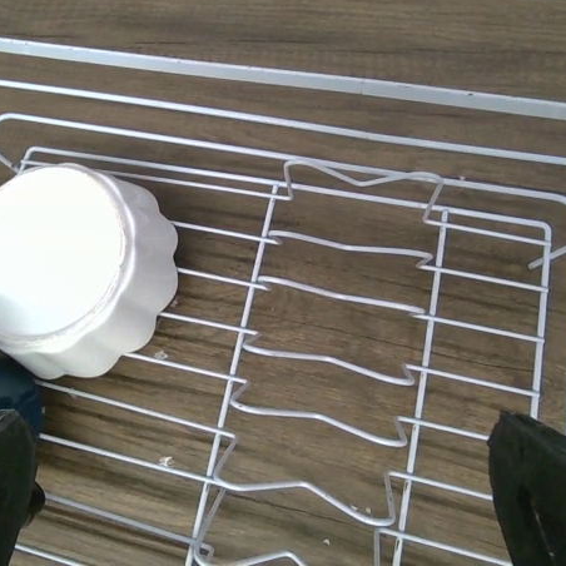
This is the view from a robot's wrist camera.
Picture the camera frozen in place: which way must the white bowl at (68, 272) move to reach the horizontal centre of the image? Right.
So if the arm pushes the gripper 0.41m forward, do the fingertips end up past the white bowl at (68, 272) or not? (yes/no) Yes.
